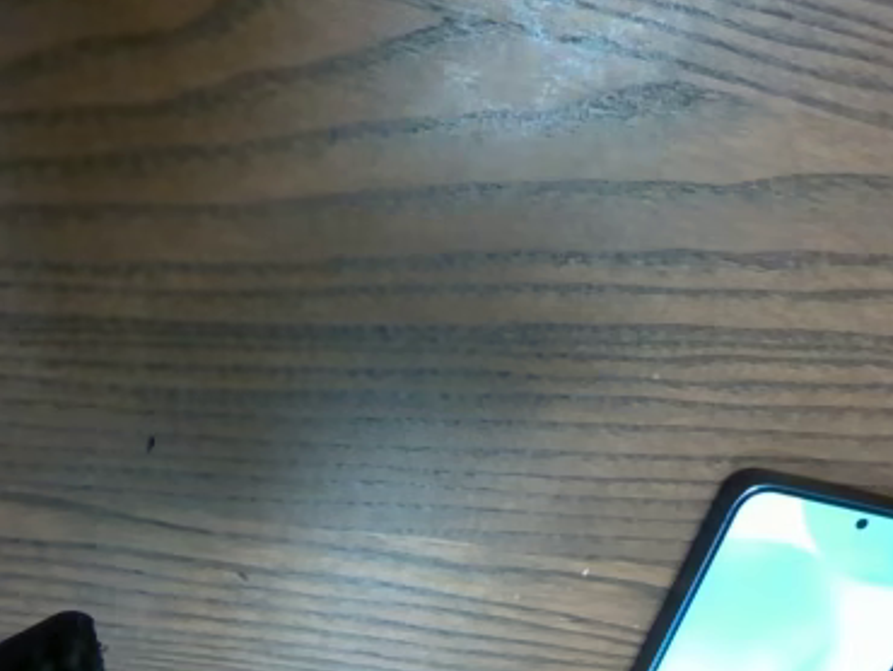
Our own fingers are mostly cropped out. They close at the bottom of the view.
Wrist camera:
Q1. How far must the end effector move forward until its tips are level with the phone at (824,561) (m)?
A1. about 0.097 meters

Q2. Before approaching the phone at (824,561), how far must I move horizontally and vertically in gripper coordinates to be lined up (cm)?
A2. 9.2 centimeters to the right, 6.4 centimeters down

